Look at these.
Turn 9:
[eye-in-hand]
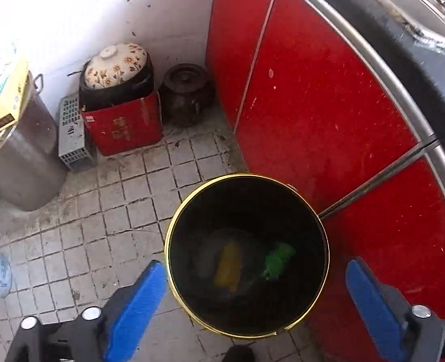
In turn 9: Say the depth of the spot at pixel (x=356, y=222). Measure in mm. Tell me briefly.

The camera is 346 mm from the spot at pixel (x=356, y=222).

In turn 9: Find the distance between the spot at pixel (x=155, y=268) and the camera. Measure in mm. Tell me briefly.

I'd say 103 mm.

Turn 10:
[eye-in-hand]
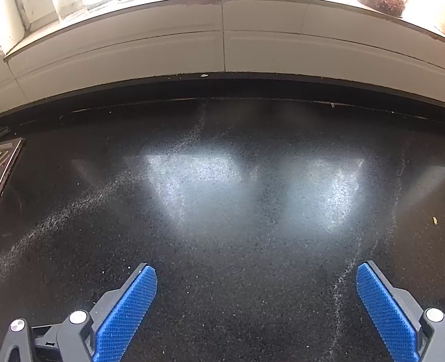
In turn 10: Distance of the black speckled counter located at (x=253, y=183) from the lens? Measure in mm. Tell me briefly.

303 mm, roughly.

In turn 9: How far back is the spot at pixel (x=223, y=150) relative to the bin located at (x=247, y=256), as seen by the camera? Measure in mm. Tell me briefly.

431 mm.

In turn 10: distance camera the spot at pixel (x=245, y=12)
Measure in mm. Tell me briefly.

Depth: 285 mm.

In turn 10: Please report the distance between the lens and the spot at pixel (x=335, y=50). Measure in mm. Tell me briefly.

The camera is 314 mm from the spot at pixel (x=335, y=50).

